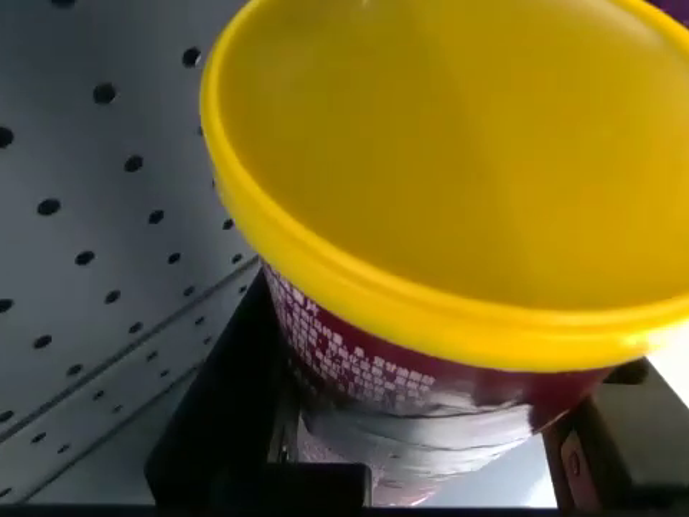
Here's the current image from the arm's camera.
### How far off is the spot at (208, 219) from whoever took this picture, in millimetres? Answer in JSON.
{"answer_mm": 181}

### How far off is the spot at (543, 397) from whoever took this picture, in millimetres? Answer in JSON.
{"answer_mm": 61}

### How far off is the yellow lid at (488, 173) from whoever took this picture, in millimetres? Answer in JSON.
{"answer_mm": 54}

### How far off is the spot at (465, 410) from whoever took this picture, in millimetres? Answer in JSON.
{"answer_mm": 63}

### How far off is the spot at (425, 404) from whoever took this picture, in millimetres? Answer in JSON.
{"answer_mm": 63}

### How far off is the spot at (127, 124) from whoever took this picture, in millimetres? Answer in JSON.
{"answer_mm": 127}

